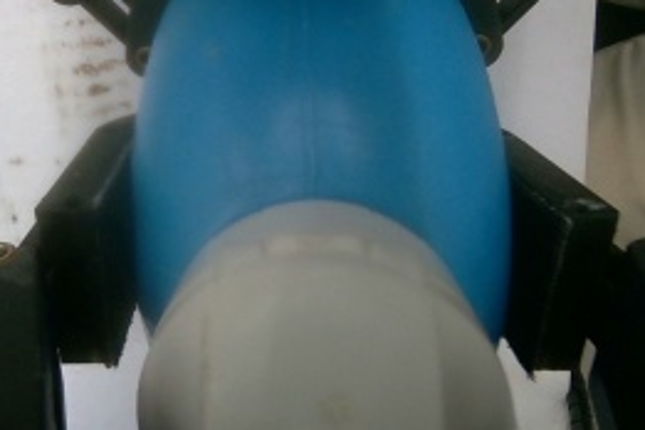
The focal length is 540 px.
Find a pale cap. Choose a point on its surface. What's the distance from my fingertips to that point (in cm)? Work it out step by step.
Where the fingertips would meet: at (290, 172), depth ≈ 11.4 cm
Pale cap: at (327, 332), depth ≈ 5.5 cm
Ahead = object depth - fingertip depth = 5.5 - 11.4 = -5.9 cm
Right of the fingertips ≈ -0.1 cm
Down from the fingertips ≈ 1.3 cm
Distance = √(ahead² + right² + down²) = √((-5.9)² + (-0.1)² + 1.3²) = 6.0 cm
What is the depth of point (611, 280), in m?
0.073
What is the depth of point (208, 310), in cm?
5.9
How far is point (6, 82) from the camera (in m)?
0.277
